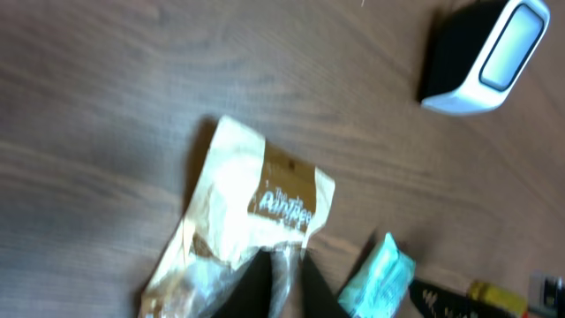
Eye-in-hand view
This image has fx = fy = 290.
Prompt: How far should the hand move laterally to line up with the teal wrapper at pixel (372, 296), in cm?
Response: right by 10 cm

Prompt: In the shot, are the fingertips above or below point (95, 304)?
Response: above

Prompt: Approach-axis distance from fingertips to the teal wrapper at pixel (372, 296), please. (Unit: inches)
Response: 6 in

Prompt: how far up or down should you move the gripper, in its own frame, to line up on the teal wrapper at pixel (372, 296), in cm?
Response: down by 21 cm

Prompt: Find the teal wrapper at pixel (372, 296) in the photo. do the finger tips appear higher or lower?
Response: higher

